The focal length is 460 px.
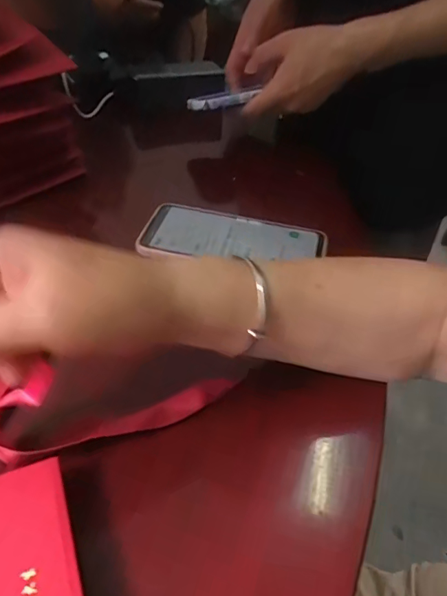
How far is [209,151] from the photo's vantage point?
742 millimetres

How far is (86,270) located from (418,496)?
4.305 feet

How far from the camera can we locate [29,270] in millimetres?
207

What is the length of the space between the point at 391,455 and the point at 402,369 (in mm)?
1078

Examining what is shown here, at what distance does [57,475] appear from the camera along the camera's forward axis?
243mm

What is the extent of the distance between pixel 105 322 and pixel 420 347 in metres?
0.194

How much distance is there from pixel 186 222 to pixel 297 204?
38.5 cm

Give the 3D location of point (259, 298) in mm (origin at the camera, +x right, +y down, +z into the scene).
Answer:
(20, 0, 252)

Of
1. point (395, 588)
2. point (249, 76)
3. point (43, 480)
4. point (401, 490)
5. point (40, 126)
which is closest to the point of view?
point (43, 480)

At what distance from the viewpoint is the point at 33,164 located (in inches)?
18.48

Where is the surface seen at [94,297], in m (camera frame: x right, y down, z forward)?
(-0.056, 0.000, 0.202)

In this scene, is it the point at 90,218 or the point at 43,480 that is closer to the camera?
the point at 43,480

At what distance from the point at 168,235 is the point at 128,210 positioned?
1.737 feet

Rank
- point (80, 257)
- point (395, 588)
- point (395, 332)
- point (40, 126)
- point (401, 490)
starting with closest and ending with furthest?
1. point (80, 257)
2. point (395, 332)
3. point (395, 588)
4. point (40, 126)
5. point (401, 490)

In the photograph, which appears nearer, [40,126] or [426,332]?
[426,332]

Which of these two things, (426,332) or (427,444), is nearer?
(426,332)

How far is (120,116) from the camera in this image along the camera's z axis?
2.327ft

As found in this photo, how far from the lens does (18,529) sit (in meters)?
0.222

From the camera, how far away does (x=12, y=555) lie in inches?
8.46

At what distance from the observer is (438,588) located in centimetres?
41.7

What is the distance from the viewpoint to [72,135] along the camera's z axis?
506 mm

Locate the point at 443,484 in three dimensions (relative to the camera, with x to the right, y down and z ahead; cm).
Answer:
(59.3, 50.3, 125.1)

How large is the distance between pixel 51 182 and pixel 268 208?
0.363m
